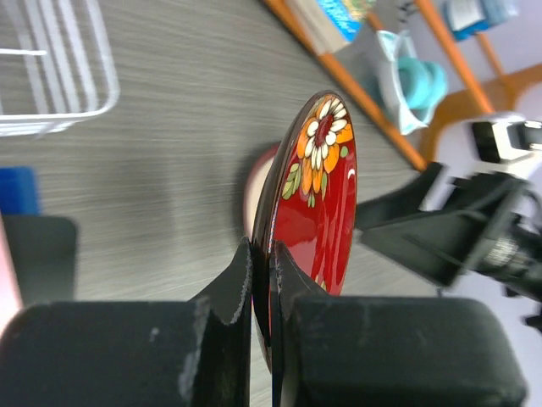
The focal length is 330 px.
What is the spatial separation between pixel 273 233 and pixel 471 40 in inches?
24.38

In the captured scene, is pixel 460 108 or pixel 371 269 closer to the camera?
pixel 371 269

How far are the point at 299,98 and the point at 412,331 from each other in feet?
1.583

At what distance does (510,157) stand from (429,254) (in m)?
0.114

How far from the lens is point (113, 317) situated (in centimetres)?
3.3

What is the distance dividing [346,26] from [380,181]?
10.52 inches

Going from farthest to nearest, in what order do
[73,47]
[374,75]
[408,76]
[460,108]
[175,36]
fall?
[460,108] > [374,75] > [408,76] > [175,36] > [73,47]

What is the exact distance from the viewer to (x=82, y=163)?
29.7 centimetres

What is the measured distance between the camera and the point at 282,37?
47.2cm

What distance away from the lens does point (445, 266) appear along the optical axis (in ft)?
0.863

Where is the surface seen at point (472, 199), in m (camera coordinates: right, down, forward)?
(0.154, -0.004, 0.253)

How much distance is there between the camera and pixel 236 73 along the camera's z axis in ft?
1.365

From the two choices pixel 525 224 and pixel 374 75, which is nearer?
pixel 525 224

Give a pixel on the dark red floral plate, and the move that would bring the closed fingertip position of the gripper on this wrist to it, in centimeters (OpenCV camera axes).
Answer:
(320,191), offset (3.5, -2.7, 6.4)

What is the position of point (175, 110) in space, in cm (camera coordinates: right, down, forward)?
(-10.4, -10.2, 35.9)

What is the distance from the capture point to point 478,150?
0.310 metres

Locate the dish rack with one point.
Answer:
(52, 117)

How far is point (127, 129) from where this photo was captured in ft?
1.066

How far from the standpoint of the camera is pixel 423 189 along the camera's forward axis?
332 millimetres
